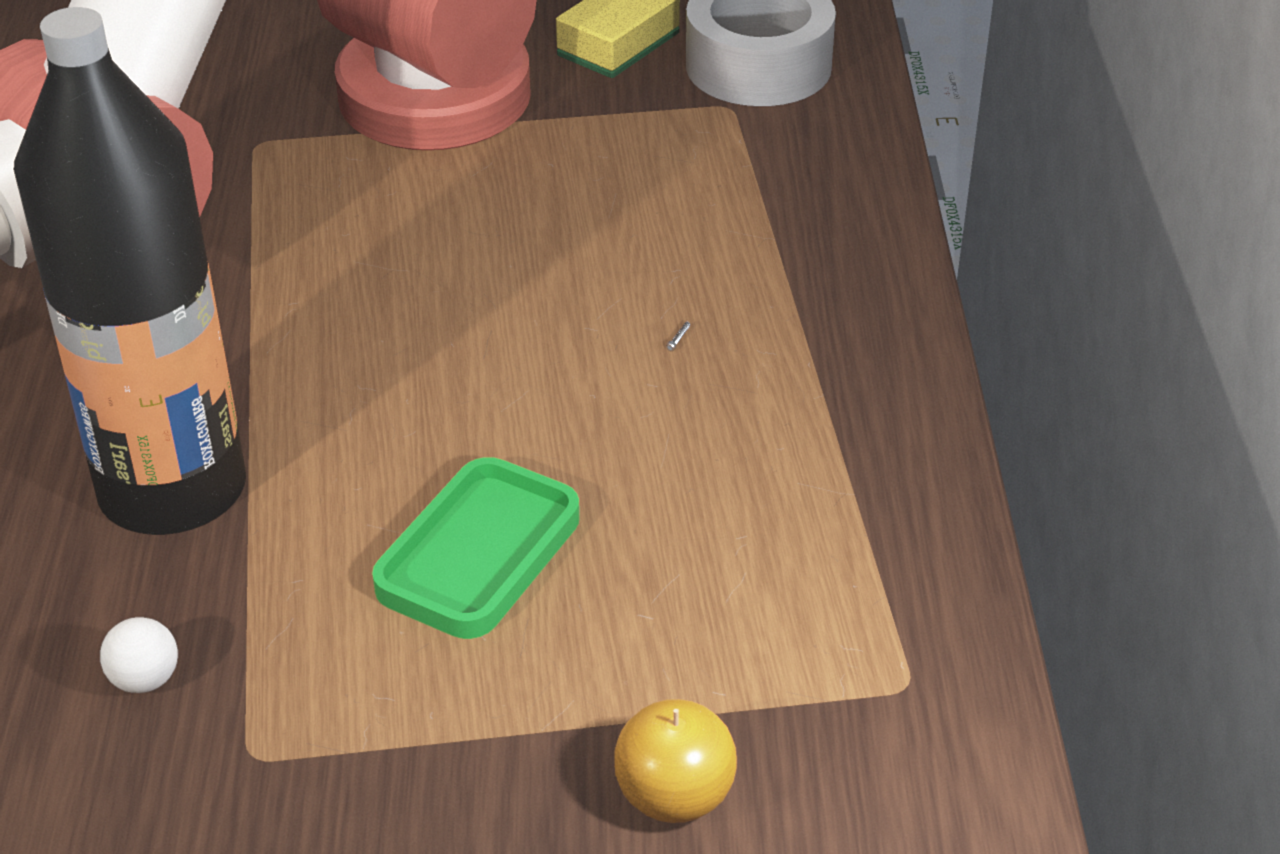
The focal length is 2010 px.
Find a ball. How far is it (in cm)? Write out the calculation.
Location: (138, 655)
Opposite edges: (105, 638), (172, 671)
Apparent size = √((172 − 105)² + (671 − 638)²) = 75 px
Real size ≈ 3.9 cm
Distance = focal length × real size ÷ apparent size = 2010 × 3.9 ÷ 75 = 104.5 cm
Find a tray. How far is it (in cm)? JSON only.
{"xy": [476, 547], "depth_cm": 115.0}
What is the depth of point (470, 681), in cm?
107.9
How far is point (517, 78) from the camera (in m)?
1.463
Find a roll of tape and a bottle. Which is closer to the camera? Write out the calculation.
Roll of tape: at (759, 59), depth ≈ 147.0 cm
Bottle: at (128, 288), depth ≈ 104.5 cm
Comparison: 104.5 < 147.0
Answer: bottle
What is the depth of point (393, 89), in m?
1.450
